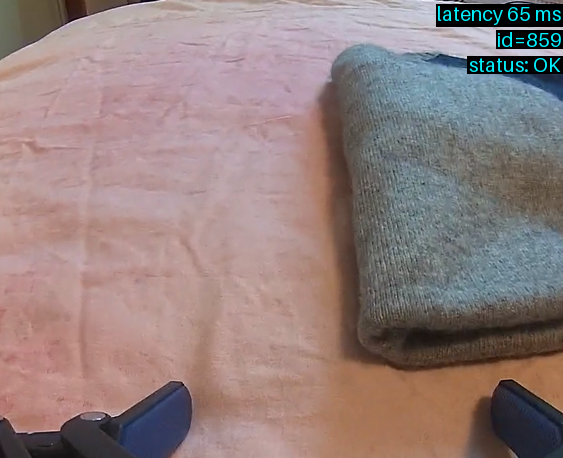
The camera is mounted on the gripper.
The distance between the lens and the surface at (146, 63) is 17.0 inches.
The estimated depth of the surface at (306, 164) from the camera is 10.0 inches.
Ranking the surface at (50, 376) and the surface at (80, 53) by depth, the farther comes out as the surface at (80, 53).
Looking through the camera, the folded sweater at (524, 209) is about 7.3 inches away.
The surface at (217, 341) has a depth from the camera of 6.4 inches.
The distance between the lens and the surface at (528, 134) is 8.3 inches.
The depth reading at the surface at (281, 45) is 17.8 inches.
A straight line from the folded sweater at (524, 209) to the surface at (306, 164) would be 4.6 inches long.
